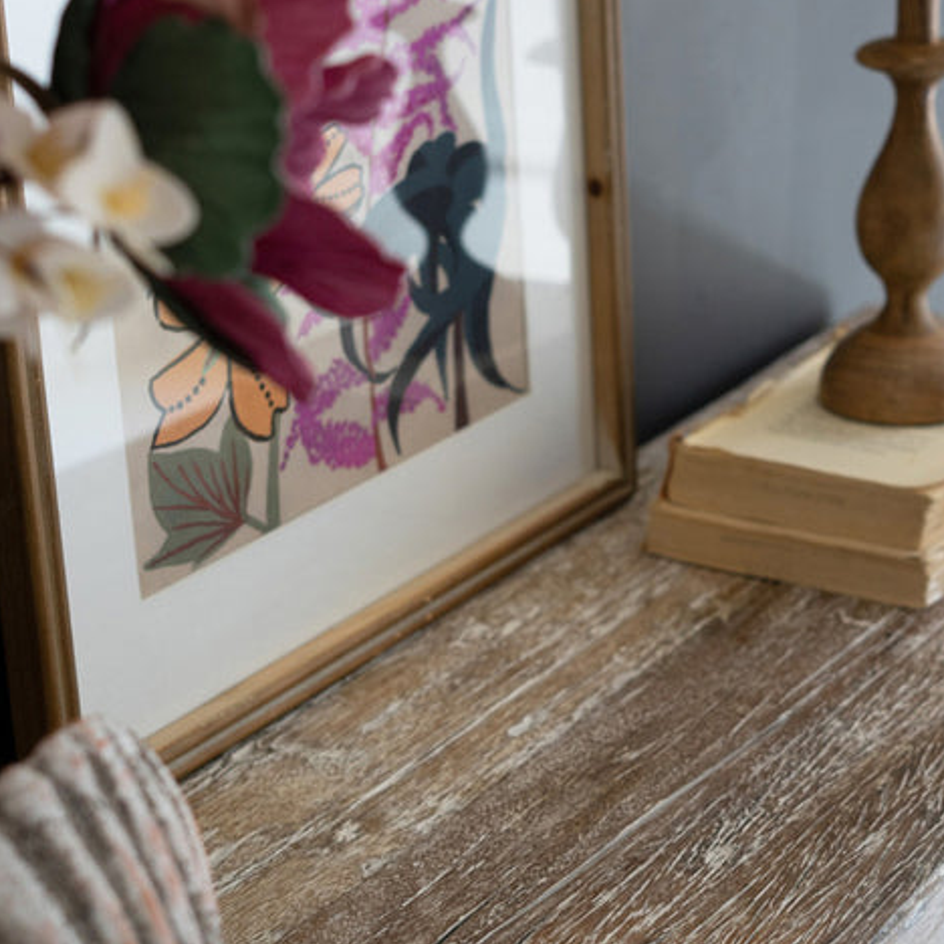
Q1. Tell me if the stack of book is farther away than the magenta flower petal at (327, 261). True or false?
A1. true

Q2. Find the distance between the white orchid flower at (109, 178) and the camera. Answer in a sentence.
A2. I'd estimate 0.723 m.

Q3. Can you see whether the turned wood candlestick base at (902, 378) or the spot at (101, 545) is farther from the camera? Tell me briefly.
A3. The turned wood candlestick base at (902, 378), I'd say.

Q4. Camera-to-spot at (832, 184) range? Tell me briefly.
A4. Estimated at 1.607 m.

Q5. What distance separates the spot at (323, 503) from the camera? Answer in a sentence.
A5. I'd estimate 1.146 m.

